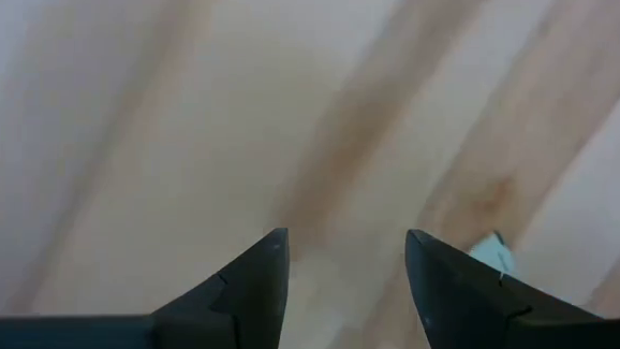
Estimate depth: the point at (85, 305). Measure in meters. 0.116 meters
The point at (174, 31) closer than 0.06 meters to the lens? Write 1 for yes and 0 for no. 0
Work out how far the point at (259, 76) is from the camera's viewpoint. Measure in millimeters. 107 millimeters
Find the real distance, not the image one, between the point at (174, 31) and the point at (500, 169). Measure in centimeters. 11.5 centimeters
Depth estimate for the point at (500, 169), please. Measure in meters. 0.121 meters
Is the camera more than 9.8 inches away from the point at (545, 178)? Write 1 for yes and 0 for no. 0
